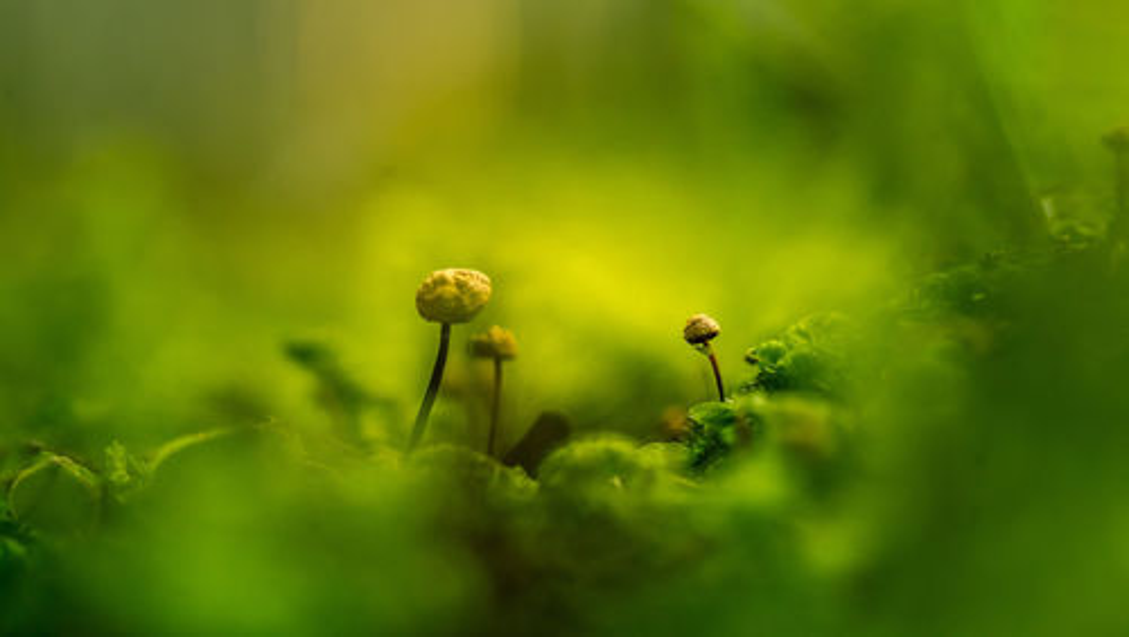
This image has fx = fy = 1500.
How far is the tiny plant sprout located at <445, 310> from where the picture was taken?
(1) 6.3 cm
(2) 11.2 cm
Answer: 2
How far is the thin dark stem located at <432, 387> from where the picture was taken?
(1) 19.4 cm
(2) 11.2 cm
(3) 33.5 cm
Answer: 2
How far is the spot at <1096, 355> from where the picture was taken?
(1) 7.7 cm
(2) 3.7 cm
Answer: 1
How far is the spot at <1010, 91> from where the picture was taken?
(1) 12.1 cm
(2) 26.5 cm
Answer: 1
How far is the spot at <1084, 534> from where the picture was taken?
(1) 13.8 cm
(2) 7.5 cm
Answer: 2
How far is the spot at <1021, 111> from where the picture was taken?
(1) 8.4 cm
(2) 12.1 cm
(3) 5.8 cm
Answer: 2
